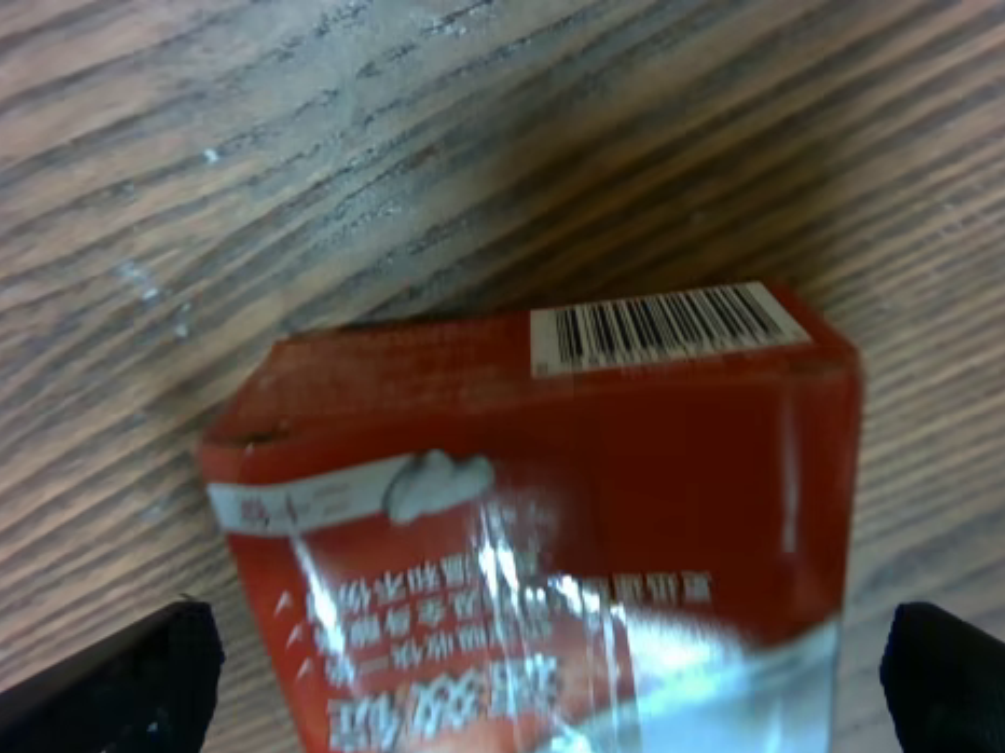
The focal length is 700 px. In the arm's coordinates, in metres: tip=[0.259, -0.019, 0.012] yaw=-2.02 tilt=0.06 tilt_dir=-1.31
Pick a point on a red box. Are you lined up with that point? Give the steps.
Red box: pixel (531, 495)
Where the gripper would land: (540, 642)
Offset right in the picture ≈ -0.002 m
Offset up in the picture ≈ 0.029 m
Picture right, in the arm's axes = (cos(yaw), sin(yaw)) = (cos(-2.02), sin(-2.02)) = (-0.434, -0.901)
Picture up, in the arm's axes = (-sin(yaw), cos(yaw)) = (0.901, -0.434)
Move = offset right × picture right + offset up × picture up = -0.002 × (-0.434, -0.901) + 0.029 × (0.901, -0.434) = (0.027, -0.011) m
New position = tip + move = (0.259, -0.019) + (0.027, -0.011) = (0.286, -0.030) m
Length of the move = √(0.027² + (-0.011)²) = 0.029 m
Lined up (within 0.02 m)? 0.029 ≥ 0.02, so no
